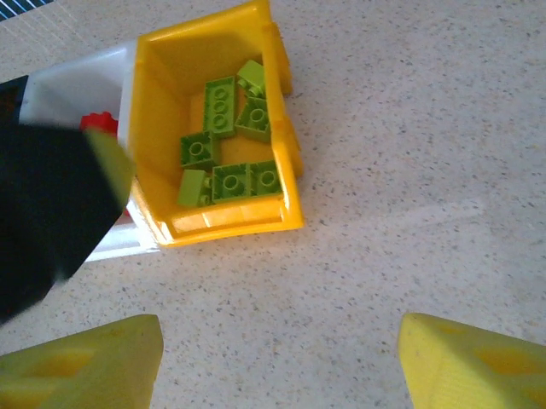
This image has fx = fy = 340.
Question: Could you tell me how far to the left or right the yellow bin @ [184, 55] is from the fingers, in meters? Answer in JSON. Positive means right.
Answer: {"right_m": -0.083}

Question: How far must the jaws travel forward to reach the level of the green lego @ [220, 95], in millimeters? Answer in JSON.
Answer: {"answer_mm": 279}

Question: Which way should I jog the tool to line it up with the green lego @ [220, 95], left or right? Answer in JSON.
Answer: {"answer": "left"}

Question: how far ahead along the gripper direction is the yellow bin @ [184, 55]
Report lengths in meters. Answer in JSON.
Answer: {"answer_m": 0.257}

